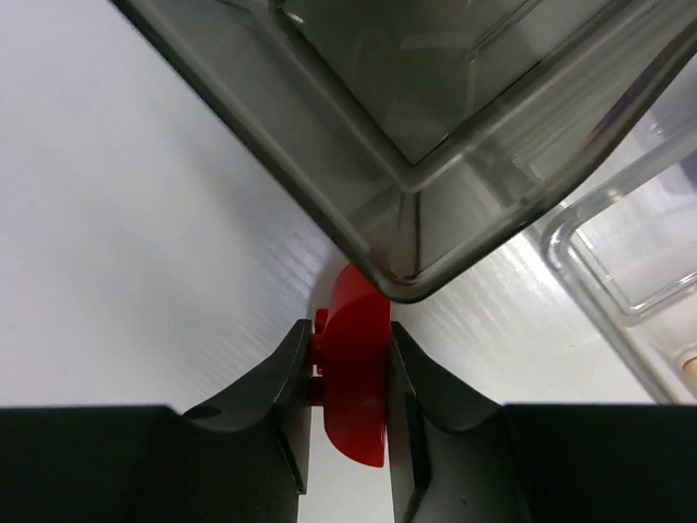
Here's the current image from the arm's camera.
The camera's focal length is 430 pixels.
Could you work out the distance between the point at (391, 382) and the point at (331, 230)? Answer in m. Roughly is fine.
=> 0.05 meters
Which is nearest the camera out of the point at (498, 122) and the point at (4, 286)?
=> the point at (498, 122)
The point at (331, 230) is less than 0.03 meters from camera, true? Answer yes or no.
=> no
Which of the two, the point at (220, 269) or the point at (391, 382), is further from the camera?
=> the point at (220, 269)
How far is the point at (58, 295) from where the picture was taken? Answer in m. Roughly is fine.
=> 0.16 meters
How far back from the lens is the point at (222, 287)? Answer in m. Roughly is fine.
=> 0.15 meters
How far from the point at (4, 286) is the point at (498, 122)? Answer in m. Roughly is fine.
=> 0.19 meters
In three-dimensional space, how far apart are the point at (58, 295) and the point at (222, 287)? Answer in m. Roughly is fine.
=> 0.07 meters
